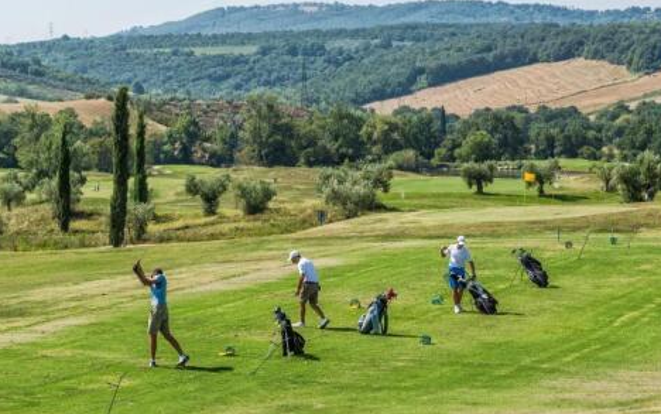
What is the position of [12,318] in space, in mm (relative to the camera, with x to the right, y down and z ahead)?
(-10477, 3671, 43580)

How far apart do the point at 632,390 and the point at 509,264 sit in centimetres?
2176

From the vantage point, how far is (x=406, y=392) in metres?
30.2

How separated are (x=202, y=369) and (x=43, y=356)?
501cm

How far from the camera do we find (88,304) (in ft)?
152

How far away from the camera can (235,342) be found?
120 feet

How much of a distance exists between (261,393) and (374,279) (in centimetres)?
1957

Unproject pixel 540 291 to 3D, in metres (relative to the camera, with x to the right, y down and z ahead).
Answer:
(7.15, 2.89, 45.35)

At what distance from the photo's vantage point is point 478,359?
34.0 meters

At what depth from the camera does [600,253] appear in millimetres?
55576

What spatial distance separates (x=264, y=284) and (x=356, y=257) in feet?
29.2

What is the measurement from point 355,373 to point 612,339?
28.3ft

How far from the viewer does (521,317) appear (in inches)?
1587

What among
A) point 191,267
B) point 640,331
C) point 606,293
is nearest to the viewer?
point 640,331

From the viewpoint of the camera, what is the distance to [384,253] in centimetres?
5840

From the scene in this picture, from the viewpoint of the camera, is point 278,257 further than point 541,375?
Yes

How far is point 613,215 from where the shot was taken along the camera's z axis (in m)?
73.6

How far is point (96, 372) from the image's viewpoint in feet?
107

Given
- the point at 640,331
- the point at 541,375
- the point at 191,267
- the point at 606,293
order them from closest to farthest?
1. the point at 541,375
2. the point at 640,331
3. the point at 606,293
4. the point at 191,267

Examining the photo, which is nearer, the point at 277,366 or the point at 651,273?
the point at 277,366

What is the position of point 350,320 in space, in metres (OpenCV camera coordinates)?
(0.62, 3.40, 40.06)

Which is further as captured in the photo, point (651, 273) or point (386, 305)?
point (651, 273)

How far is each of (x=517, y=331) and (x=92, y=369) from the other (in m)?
12.3
